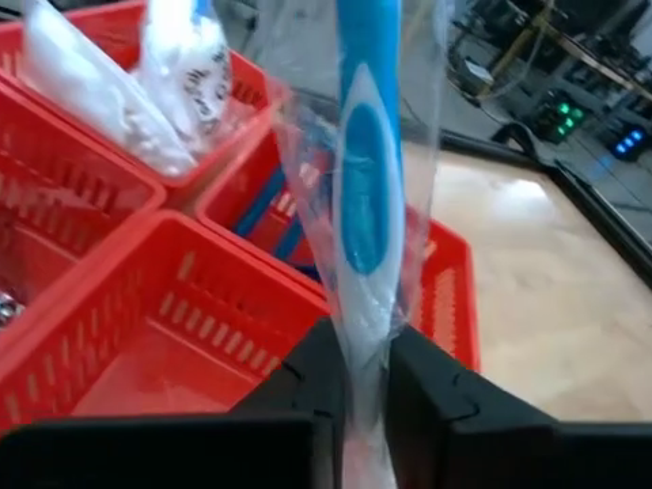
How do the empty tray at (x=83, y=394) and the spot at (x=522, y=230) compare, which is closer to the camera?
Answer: The empty tray at (x=83, y=394)
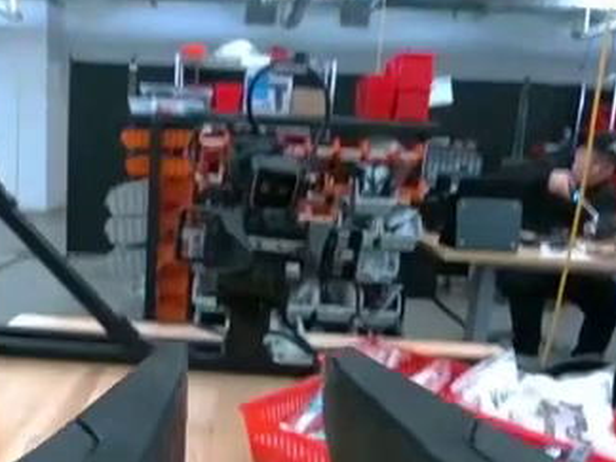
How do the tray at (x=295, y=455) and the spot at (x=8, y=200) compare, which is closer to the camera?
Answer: The tray at (x=295, y=455)
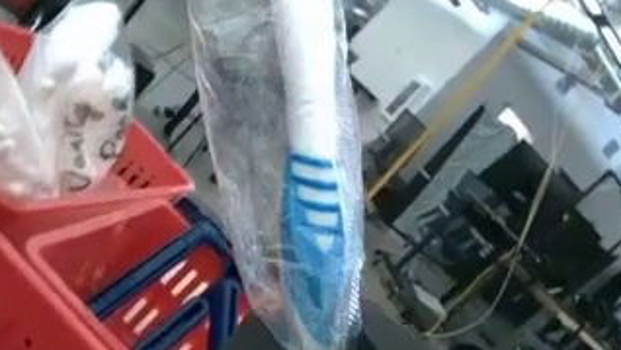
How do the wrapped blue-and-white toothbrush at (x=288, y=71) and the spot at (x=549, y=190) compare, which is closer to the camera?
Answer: The wrapped blue-and-white toothbrush at (x=288, y=71)
